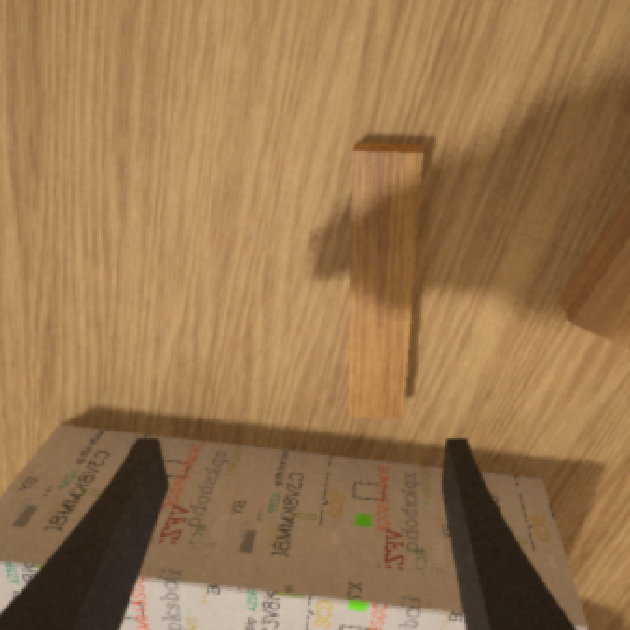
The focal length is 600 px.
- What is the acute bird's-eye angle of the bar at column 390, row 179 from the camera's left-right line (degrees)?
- around 89 deg
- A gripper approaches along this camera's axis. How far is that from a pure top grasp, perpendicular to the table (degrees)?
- around 27 deg
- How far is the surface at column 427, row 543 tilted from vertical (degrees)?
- around 0 deg
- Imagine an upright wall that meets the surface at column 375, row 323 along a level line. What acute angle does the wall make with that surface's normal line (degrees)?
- around 0 deg
